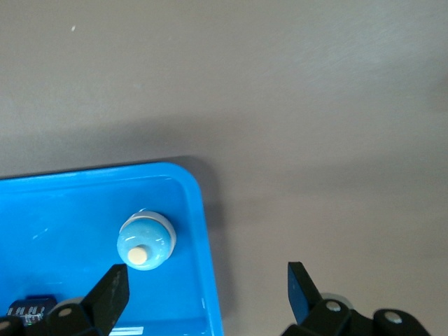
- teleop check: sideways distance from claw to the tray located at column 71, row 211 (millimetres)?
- Left by 171 millimetres.
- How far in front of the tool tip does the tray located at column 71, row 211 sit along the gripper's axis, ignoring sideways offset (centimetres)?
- ~15.7 centimetres.
